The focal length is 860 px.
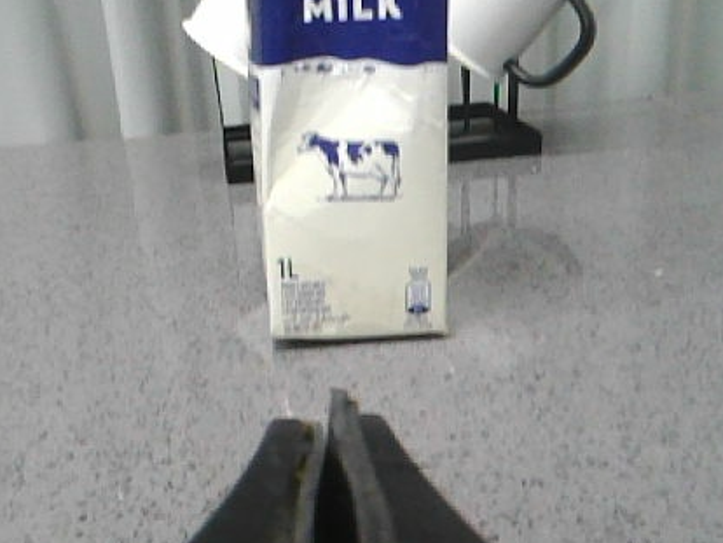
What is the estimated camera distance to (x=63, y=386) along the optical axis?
0.33m

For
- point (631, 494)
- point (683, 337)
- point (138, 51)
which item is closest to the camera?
point (631, 494)

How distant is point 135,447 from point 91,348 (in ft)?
0.28

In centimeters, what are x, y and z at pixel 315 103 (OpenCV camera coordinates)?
(-1.7, -6.2, 31.9)

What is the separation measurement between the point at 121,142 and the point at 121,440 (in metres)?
0.49

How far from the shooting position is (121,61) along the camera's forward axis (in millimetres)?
729

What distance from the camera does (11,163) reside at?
26.71 inches

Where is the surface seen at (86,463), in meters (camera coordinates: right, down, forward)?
(-0.090, 0.063, 0.279)

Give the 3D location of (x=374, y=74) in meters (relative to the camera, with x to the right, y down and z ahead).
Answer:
(0.005, -0.072, 0.316)

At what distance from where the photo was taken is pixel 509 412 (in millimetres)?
302

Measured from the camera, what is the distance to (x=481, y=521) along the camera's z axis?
0.817 ft

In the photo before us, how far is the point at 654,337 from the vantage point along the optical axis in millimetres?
353

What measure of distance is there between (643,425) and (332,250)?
0.13 m

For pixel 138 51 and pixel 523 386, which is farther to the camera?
pixel 138 51

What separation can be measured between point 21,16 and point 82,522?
57.3 centimetres

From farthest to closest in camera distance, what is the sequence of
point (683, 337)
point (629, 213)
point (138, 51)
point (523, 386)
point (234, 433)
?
point (138, 51) > point (629, 213) > point (683, 337) > point (523, 386) > point (234, 433)

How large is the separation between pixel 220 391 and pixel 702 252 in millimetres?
257

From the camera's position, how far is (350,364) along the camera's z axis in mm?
339

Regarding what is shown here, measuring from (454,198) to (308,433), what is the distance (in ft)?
1.46

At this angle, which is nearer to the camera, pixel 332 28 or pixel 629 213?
pixel 332 28

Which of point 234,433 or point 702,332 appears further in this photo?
point 702,332

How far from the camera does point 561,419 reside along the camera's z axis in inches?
11.72

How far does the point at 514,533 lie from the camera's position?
24.3 cm
